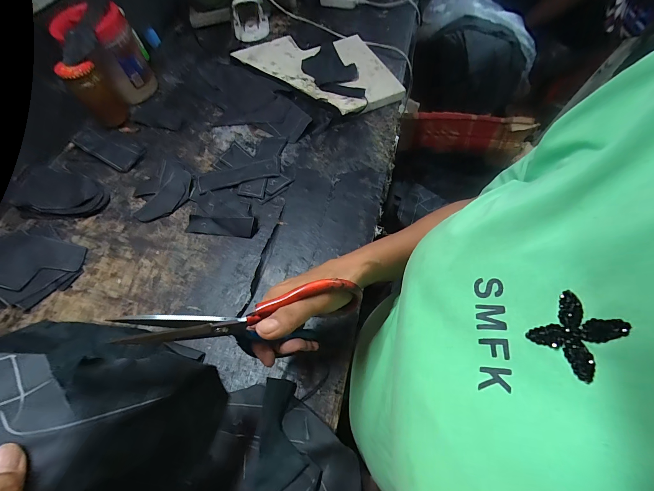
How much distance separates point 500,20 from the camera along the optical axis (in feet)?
3.16

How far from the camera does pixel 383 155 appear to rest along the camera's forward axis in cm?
50.1

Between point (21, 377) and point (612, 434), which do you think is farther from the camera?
point (21, 377)

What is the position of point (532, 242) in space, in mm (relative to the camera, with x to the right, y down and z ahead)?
(126, -2, 176)

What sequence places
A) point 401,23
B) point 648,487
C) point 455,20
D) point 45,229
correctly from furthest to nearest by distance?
point 455,20, point 401,23, point 45,229, point 648,487

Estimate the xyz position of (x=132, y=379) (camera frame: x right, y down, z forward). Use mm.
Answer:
(-139, 96, 204)

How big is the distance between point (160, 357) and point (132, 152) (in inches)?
18.08

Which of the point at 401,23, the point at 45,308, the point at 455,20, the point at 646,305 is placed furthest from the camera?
the point at 455,20

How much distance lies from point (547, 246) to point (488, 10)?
1.25 m

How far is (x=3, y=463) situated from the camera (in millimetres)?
150

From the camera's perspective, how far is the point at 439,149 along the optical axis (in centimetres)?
74.1

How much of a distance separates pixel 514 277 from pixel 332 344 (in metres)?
0.23

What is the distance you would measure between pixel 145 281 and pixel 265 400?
24.5 cm

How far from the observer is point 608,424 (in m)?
0.12

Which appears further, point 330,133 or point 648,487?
point 330,133

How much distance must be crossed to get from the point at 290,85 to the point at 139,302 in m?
0.48

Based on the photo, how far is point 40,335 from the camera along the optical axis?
368 mm

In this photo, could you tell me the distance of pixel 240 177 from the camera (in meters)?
0.49

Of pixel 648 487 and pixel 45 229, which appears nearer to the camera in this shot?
pixel 648 487

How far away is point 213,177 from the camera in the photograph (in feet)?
1.62

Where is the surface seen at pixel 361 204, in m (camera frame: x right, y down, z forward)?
(0.055, -0.066, 0.457)

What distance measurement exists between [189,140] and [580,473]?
636 mm

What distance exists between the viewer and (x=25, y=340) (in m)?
0.36
